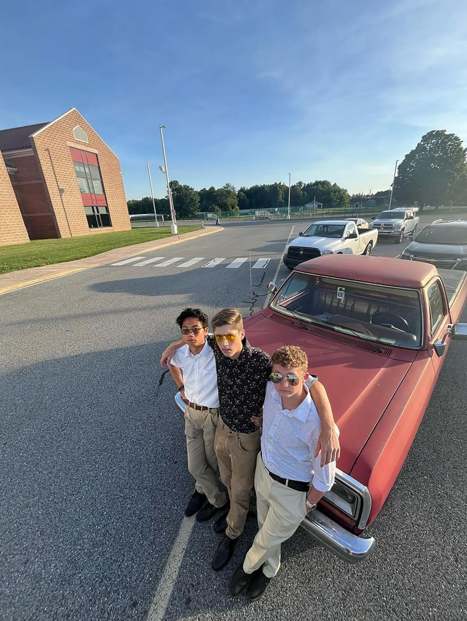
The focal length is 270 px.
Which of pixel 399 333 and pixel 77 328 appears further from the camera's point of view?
pixel 77 328

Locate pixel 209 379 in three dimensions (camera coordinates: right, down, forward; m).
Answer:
(-0.18, 0.52, 2.03)

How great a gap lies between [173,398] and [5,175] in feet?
83.4

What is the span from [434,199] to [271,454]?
63.4 m

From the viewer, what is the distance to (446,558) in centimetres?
191

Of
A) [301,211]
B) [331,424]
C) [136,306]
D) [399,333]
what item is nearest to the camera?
[331,424]

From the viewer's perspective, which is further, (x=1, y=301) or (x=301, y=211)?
(x=301, y=211)

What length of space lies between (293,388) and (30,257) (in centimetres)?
1715

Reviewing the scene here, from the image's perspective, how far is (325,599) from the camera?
174 cm

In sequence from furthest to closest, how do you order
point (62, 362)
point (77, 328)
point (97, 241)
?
point (97, 241) → point (77, 328) → point (62, 362)

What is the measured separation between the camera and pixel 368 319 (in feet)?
10.4

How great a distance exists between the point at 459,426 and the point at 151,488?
3.42 m

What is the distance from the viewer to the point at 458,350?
455 centimetres

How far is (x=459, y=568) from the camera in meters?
1.85

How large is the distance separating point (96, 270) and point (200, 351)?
39.1ft

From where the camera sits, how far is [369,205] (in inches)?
2216

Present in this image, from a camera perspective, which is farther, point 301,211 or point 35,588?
point 301,211

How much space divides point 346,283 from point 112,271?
10966mm

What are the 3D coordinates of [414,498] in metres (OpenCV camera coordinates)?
(1.59, 1.64, 2.33)

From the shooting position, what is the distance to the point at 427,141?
162 feet

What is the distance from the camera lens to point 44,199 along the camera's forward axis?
2364cm

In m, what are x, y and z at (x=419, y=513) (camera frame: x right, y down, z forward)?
(1.54, 1.68, 2.21)

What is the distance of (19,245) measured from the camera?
67.9 ft
